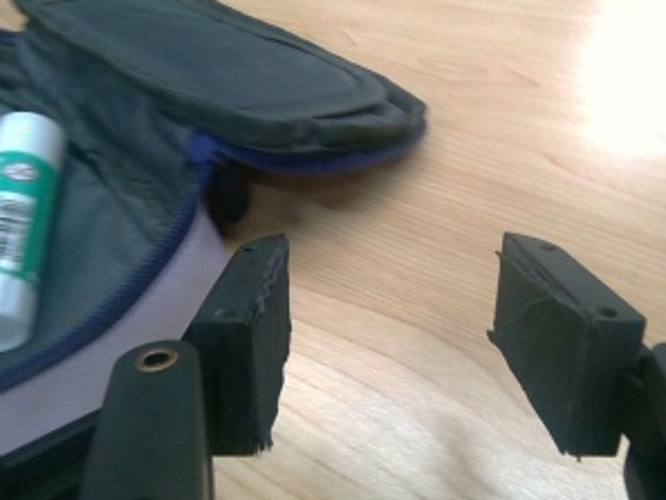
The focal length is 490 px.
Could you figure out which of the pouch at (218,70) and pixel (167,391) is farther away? That would be the pouch at (218,70).
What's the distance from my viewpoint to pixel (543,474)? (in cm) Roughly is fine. 13 centimeters from the camera.
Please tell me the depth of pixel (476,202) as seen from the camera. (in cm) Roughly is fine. Depth: 19 centimeters.
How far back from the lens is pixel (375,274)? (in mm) Looks like 173 millimeters.
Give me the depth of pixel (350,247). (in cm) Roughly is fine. I'd say 18 centimeters.
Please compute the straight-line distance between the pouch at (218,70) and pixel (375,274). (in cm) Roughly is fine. My estimate is 10 centimeters.
